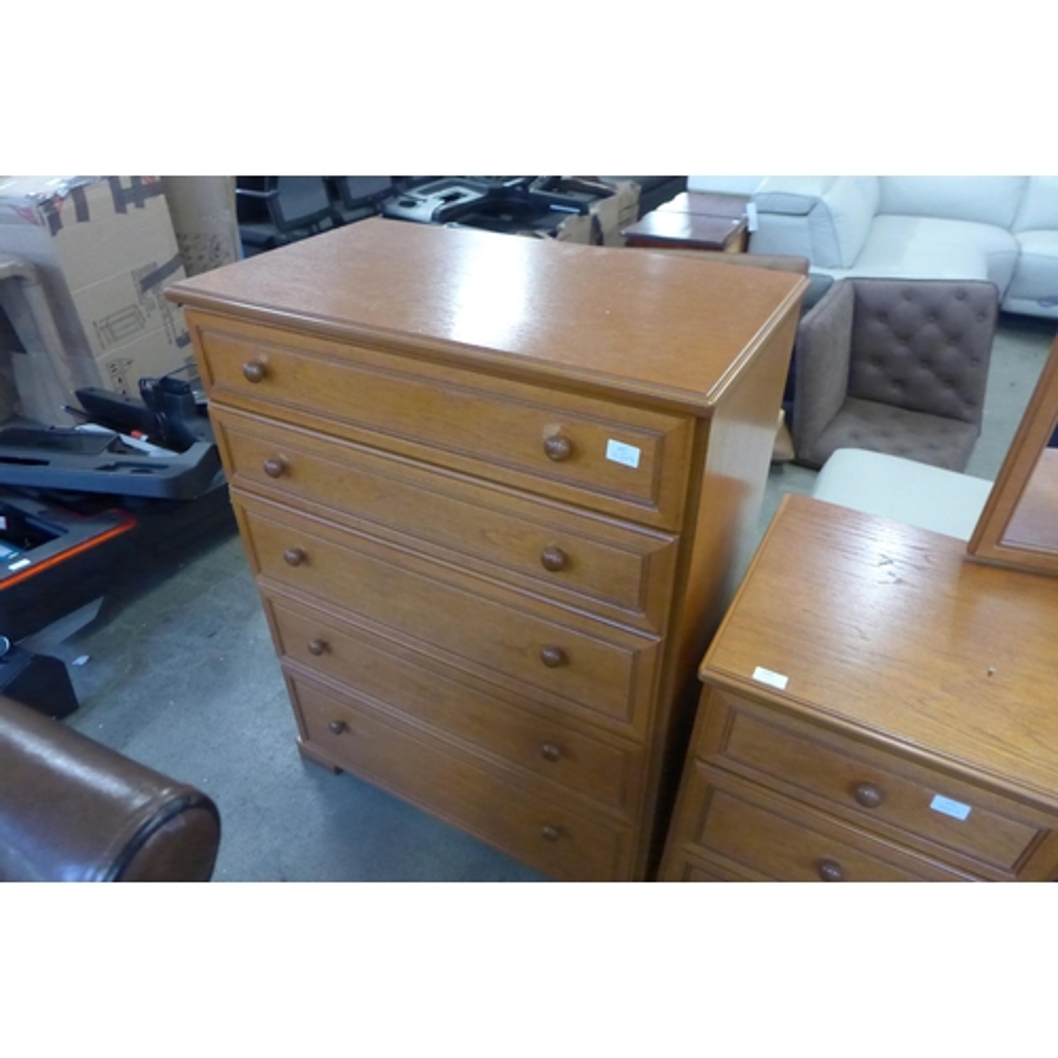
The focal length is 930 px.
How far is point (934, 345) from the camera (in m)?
2.702
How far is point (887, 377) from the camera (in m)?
2.845
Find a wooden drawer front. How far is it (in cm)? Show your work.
Location: (464, 420)
Opposite edges: (206, 356), (684, 475)
Apparent size = sqrt((684 - 206)^2 + (475 - 356)^2) = 493 px
Actual size: about 68.1 cm
Depth = focal length * actual size / apparent size = 930 * 68.1 / 493 = 128.5 cm
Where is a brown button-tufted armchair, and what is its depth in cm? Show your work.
Location: (894, 369)
Opposite edges: (792, 424), (997, 312)
Apparent size = sqrt((997 - 792)^2 + (424 - 312)^2) = 234 px
Actual size: about 68.8 cm
Depth = focal length * actual size / apparent size = 930 * 68.8 / 234 = 273.4 cm
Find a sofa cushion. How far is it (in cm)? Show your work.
Location: (938, 250)
Opposite edges: (864, 246), (1016, 254)
Apparent size = sqrt((1016 - 864)^2 + (254 - 246)^2) = 152 px
Actual size: about 58.3 cm
Depth = focal length * actual size / apparent size = 930 * 58.3 / 152 = 356.7 cm
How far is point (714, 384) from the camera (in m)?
1.162
